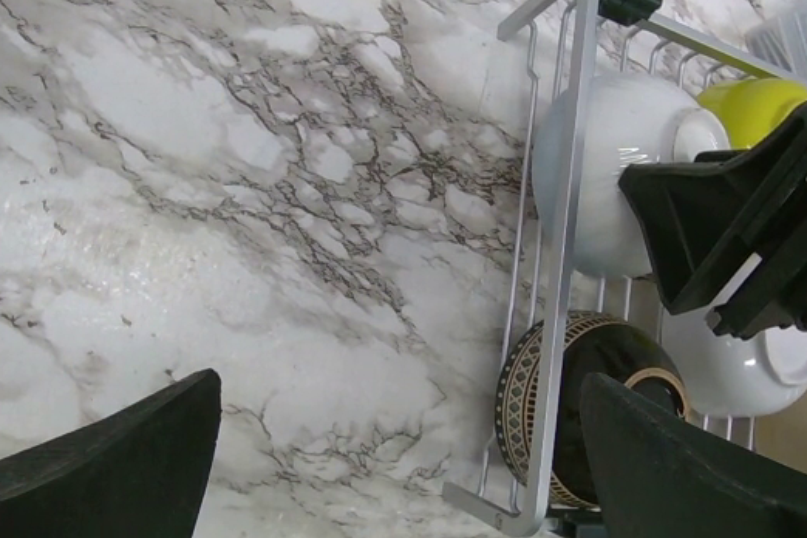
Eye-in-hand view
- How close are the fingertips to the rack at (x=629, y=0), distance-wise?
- 28.9 cm, roughly.
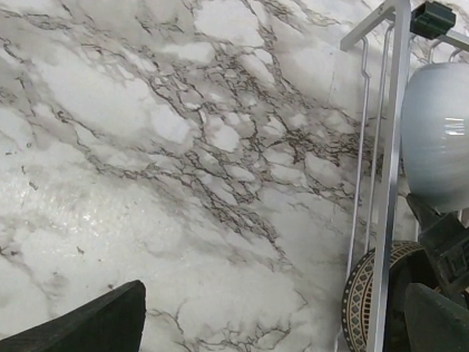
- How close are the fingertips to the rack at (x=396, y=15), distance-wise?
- 26.6 cm, roughly.
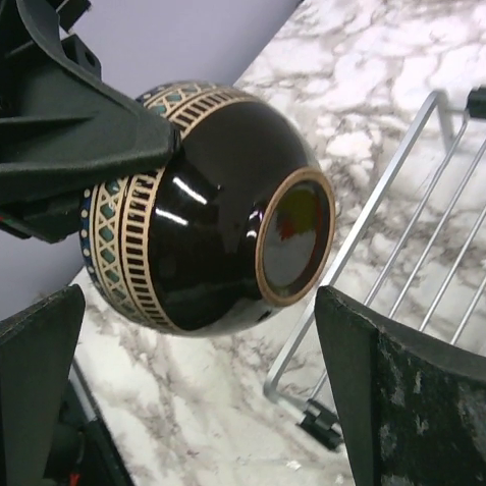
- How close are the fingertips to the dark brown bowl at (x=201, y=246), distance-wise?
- 2.8 cm, roughly.
